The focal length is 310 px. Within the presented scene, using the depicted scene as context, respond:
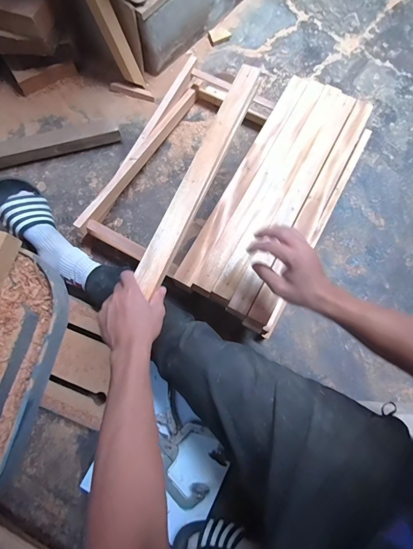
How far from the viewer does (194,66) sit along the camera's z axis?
0.868 meters

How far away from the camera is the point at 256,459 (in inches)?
18.97

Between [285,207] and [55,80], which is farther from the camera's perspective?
[55,80]

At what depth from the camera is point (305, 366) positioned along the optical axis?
74.7 cm

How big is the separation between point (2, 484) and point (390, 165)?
128.2 cm

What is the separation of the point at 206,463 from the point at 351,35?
4.551 feet

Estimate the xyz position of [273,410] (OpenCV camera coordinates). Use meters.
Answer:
(0.102, 0.208, 0.478)

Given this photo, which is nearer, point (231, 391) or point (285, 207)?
point (231, 391)

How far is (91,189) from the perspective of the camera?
86.1 centimetres

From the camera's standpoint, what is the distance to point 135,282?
47.8cm

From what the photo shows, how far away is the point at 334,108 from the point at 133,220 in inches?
23.08

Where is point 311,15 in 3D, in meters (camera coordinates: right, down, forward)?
(0.375, -0.933, 1.058)

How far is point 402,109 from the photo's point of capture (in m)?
0.956

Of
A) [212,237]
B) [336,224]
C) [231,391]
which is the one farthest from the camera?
[336,224]

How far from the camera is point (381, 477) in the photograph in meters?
0.424

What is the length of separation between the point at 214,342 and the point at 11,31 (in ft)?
3.289

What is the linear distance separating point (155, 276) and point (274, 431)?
0.297 m

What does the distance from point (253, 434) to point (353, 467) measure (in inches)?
5.55

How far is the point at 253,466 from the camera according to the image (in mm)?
482

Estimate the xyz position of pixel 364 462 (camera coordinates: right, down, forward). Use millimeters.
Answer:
(220, 260, 437)

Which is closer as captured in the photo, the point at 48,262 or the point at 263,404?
the point at 263,404

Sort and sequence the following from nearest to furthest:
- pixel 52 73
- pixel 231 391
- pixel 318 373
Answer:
pixel 231 391, pixel 318 373, pixel 52 73

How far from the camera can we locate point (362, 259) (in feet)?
2.699
